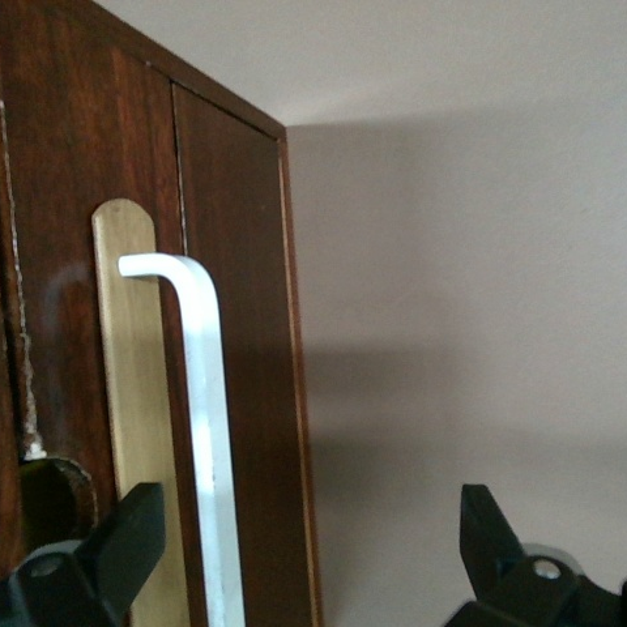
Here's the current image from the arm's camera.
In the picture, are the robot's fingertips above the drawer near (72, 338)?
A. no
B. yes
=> A.
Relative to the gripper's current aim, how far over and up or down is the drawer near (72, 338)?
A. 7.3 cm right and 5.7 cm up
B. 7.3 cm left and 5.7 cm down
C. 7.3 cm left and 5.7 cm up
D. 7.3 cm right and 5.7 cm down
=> C.
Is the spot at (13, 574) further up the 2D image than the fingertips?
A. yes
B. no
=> B.
